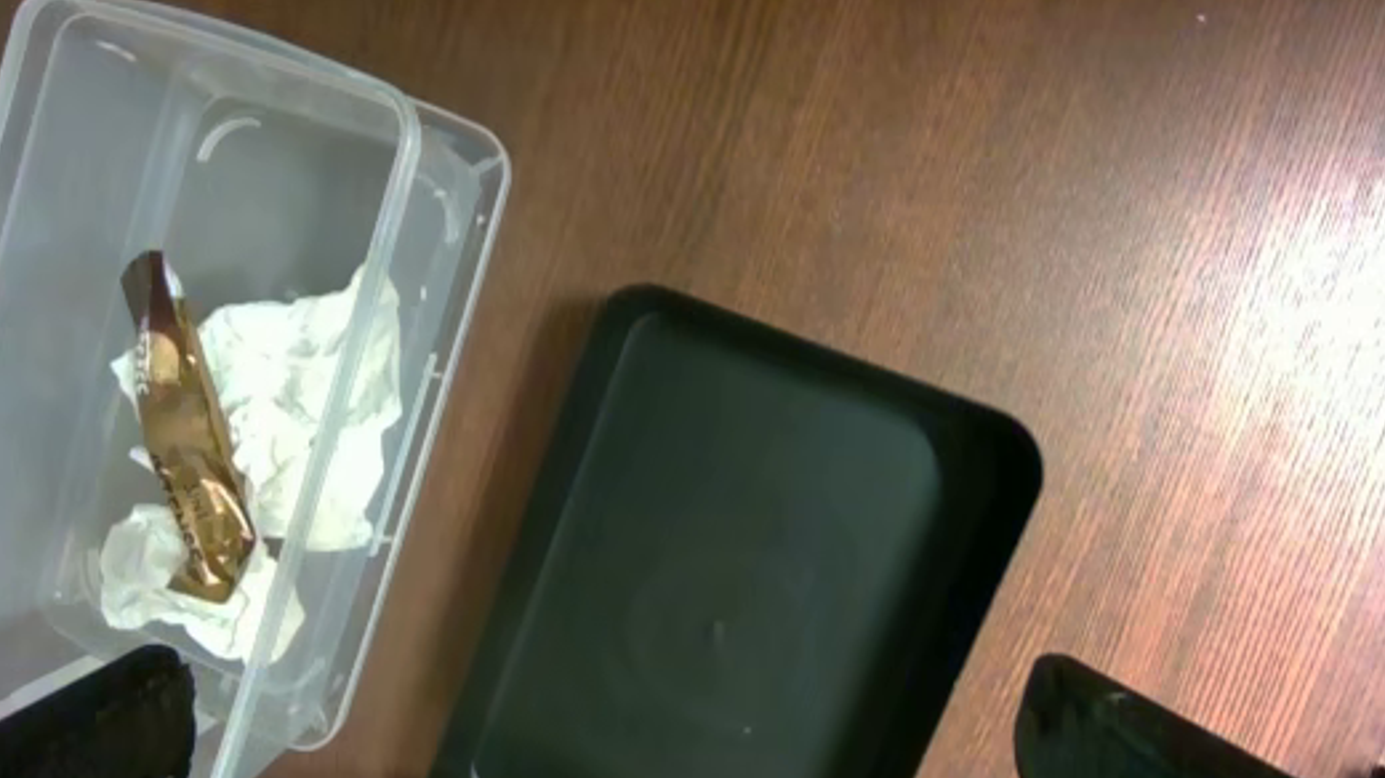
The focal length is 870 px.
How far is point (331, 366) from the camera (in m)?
0.409
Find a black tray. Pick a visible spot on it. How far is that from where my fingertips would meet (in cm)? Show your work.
Where the fingertips would meet: at (598, 696), depth ≈ 9.5 cm
Black tray: at (781, 499), depth ≈ 38.3 cm
Ahead = object depth - fingertip depth = 38.3 - 9.5 = 28.8 cm
Right of the fingertips ≈ 8.1 cm
Down from the fingertips ≈ 1.9 cm
Total distance = √(ahead² + right² + down²) = √(28.8² + 8.1² + 1.9²) = 30.0 cm
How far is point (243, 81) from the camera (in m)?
0.398
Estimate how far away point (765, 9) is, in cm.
38.2
